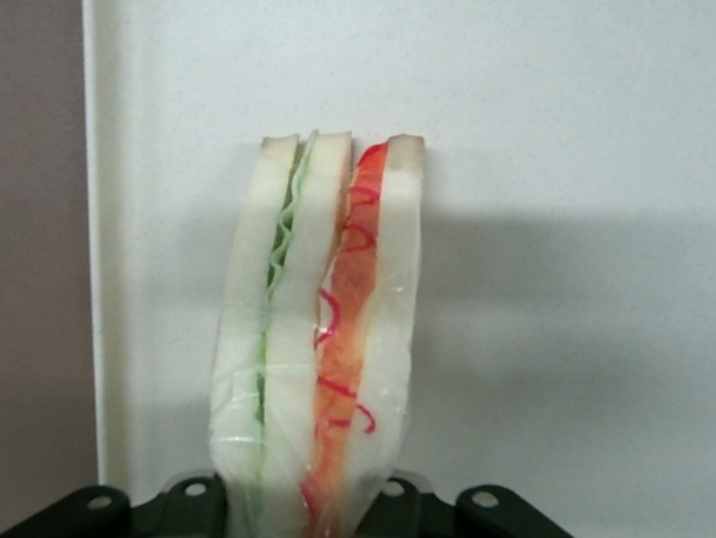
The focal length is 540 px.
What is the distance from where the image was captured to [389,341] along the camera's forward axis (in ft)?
0.442

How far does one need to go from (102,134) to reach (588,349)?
18.4 centimetres

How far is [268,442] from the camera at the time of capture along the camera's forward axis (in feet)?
0.393

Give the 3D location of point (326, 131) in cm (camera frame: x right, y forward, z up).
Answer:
(-1.1, 17.7, 4.5)

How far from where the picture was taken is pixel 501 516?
0.105 meters

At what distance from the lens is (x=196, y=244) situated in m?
0.187

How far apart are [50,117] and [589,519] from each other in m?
0.247

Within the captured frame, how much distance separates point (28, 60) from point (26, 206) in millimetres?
50

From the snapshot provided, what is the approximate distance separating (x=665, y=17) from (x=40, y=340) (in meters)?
0.242

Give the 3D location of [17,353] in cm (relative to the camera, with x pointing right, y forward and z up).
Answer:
(-13.1, 20.1, -3.3)

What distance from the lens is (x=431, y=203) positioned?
0.593 ft

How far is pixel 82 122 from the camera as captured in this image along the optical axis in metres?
0.181

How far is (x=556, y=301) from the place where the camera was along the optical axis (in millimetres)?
187

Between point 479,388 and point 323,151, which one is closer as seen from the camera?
point 323,151

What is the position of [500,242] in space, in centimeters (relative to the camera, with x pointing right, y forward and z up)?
(4.8, 18.3, 0.9)

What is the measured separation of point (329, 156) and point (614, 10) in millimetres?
99

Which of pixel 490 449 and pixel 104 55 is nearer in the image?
pixel 104 55

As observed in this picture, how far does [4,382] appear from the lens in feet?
0.670

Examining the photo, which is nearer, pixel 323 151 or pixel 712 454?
pixel 323 151

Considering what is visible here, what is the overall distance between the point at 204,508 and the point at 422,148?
4.65 inches

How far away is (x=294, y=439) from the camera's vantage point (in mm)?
119
